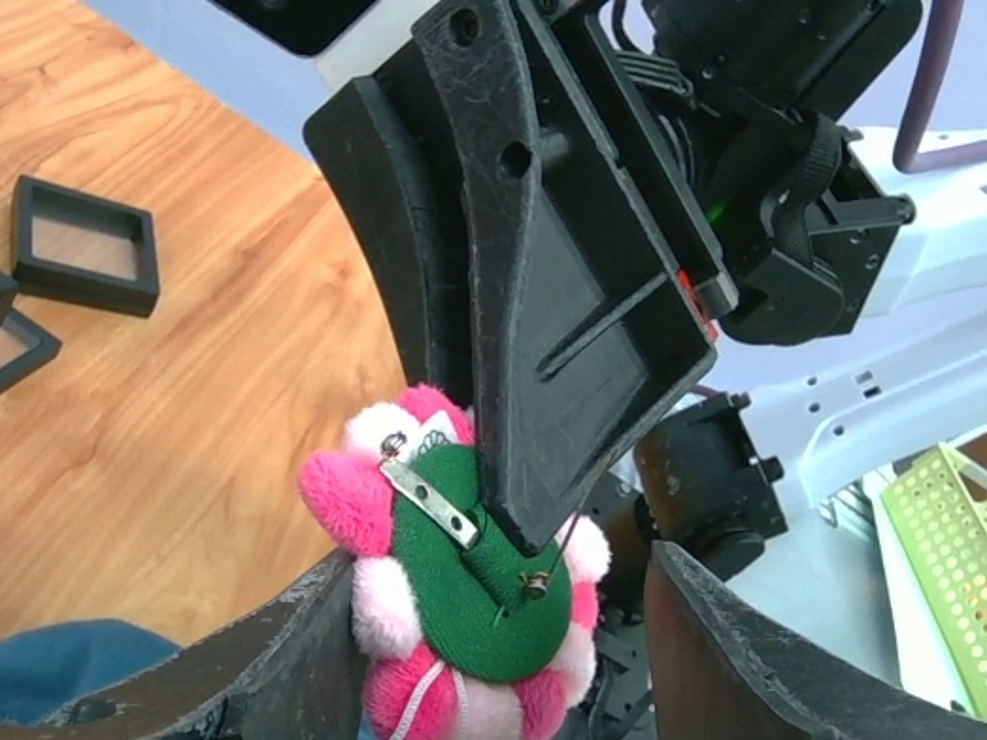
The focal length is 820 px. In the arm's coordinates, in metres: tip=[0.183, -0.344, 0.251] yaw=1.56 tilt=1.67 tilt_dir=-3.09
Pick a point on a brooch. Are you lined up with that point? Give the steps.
Brooch: pixel (470, 569)
Spot straight below the gripper: (513, 556)
Error right in the image ~ -0.010 m
Error up in the image ~ -0.010 m
Image right, in the arm's axes = (cos(yaw), sin(yaw)) = (cos(1.56), sin(1.56)) = (0.011, 1.000)
Image up, in the arm's axes = (-sin(yaw), cos(yaw)) = (-1.000, 0.011)
Move = error right * image right + error up * image up = -0.010 * (0.011, 1.000) + (-0.010) * (-1.000, 0.011) = (0.010, -0.010) m
Goal = tip + move = (0.183, -0.344) + (0.010, -0.010) = (0.193, -0.354) m
Length of the move = sqrt(0.010**2 + (-0.010)**2) = 0.014 m
Lined up (within 0.02 m)? 0.014 < 0.02, so yes
